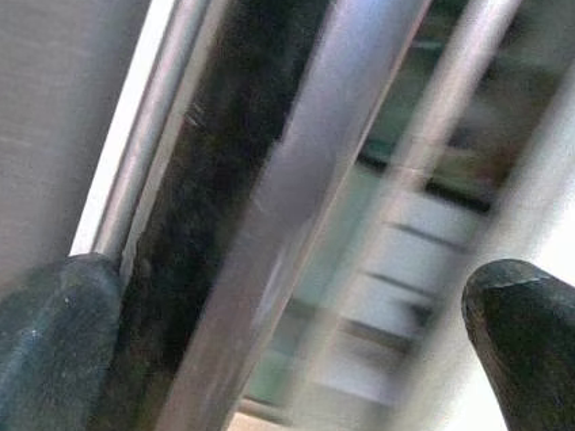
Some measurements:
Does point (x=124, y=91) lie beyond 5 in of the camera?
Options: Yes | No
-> No
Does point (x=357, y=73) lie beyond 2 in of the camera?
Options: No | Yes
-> Yes
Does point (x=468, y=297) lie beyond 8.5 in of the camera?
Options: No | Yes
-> No
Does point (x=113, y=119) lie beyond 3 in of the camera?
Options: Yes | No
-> Yes
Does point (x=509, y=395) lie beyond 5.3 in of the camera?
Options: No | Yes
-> No
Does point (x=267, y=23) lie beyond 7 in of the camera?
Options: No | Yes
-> No
